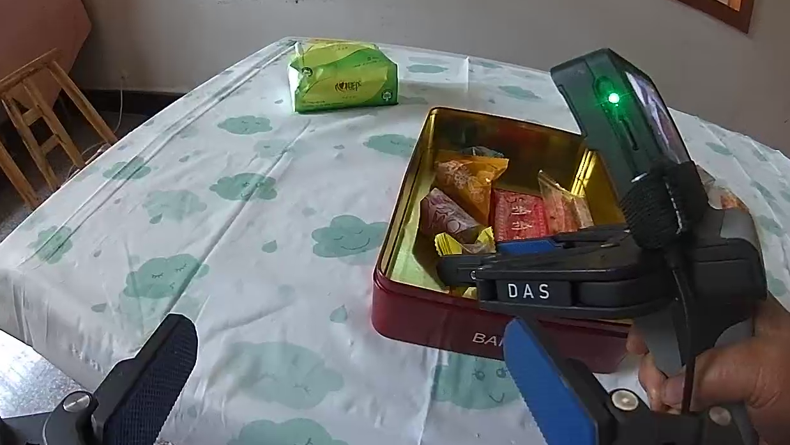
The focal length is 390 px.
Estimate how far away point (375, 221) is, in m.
0.33
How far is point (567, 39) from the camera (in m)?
1.11
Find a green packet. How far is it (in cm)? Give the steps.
Pixel: (330, 72)
Edge pixels: (288, 77), (396, 68)
Span in the image = sqrt((396 - 288)**2 + (77 - 68)**2) = 108 px
Actual span ~ 13.7 cm
Depth = focal length * actual span / span in the image = 390 * 13.7 / 108 = 49.5 cm
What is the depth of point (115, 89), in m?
1.92
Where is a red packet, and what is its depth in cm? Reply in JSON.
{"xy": [518, 216], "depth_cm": 30.6}
